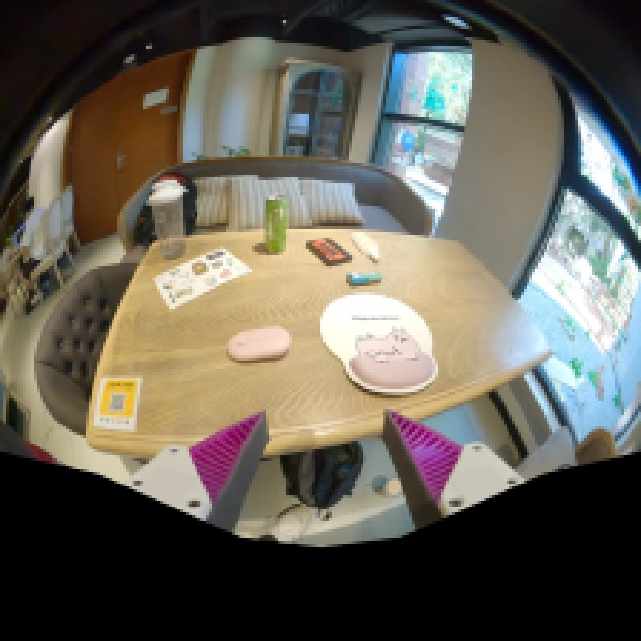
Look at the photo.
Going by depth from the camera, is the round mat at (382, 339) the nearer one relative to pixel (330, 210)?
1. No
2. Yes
2
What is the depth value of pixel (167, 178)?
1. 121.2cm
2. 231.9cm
1
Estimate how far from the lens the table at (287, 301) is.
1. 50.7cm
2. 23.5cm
1
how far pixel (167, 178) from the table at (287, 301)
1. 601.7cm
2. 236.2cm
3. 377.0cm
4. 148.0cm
4
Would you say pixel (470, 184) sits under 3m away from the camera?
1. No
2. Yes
2
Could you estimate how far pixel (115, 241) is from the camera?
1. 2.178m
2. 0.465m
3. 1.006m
1
